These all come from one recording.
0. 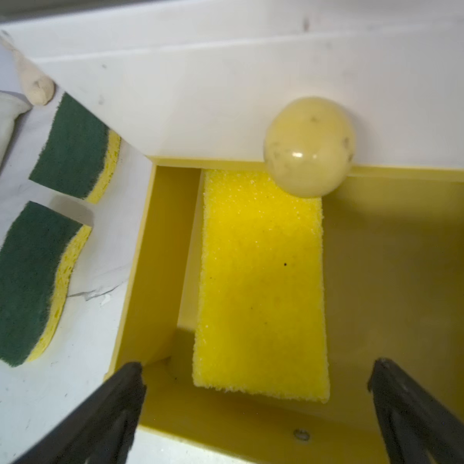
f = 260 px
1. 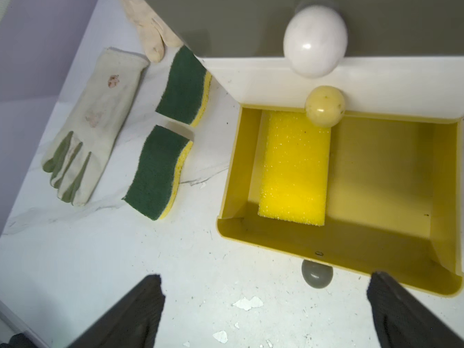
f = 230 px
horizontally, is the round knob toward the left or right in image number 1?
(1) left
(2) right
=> 2
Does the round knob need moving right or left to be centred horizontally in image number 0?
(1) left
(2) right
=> 1
